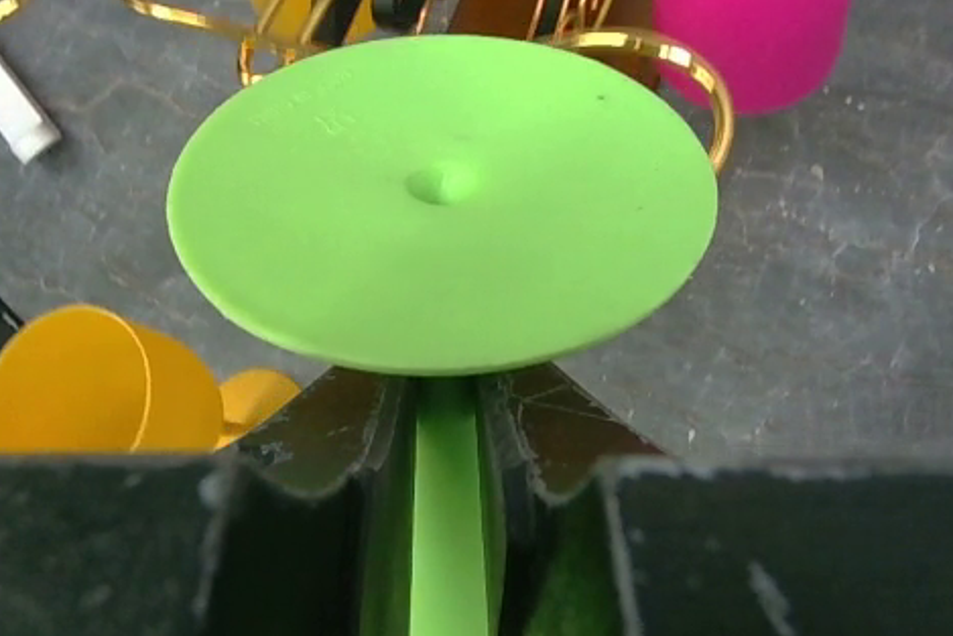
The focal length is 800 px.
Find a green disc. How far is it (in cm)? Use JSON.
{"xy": [409, 204], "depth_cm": 10.8}
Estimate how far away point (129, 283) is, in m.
0.527
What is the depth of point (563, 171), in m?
0.112
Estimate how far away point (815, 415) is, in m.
0.404
